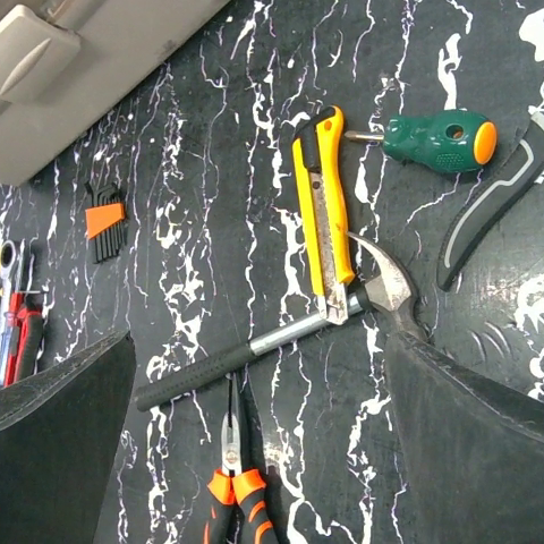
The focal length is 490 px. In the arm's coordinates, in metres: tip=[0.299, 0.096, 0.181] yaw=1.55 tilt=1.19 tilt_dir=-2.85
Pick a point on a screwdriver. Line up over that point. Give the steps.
Screwdriver: pixel (449, 141)
Going straight down, the gripper lands at: (425, 357)
Offset right in the image ≈ 0.033 m
Offset up in the image ≈ 0.109 m
Image right, in the arm's axes = (cos(yaw), sin(yaw)) = (cos(1.55), sin(1.55)) = (0.021, 1.000)
Image up, in the arm's axes = (-sin(yaw), cos(yaw)) = (-1.000, 0.021)
Move = offset right × image right + offset up × image up = 0.033 × (0.021, 1.000) + 0.109 × (-1.000, 0.021) = (-0.108, 0.035) m
New position = tip + move = (0.299, 0.096) + (-0.108, 0.035) = (0.191, 0.131) m
Distance to move = √((-0.108)² + 0.035²) = 0.114 m
Already lined up (within 0.02 m)? 0.114 ≥ 0.02, so no
